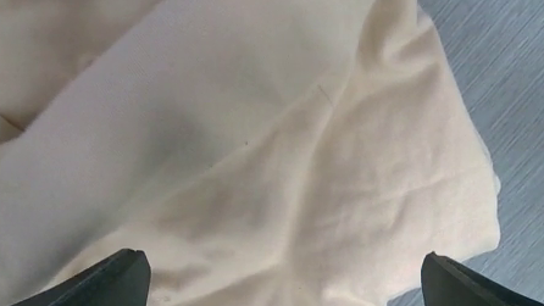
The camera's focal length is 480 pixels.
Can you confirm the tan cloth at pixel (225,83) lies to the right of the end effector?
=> No.
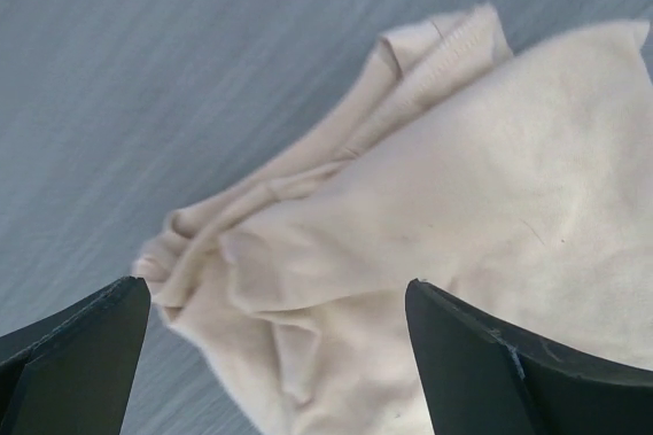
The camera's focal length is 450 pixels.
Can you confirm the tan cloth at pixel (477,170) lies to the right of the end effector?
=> Yes.
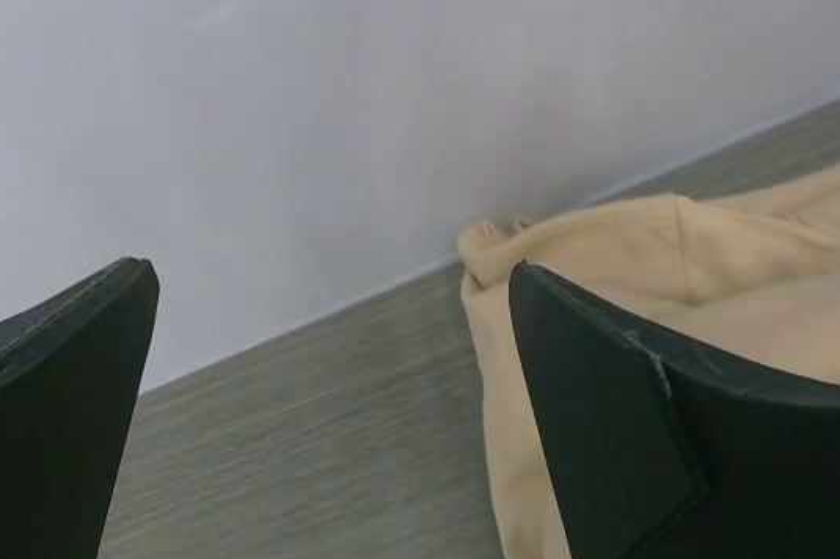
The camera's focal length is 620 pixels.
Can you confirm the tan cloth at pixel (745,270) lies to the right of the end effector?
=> Yes.
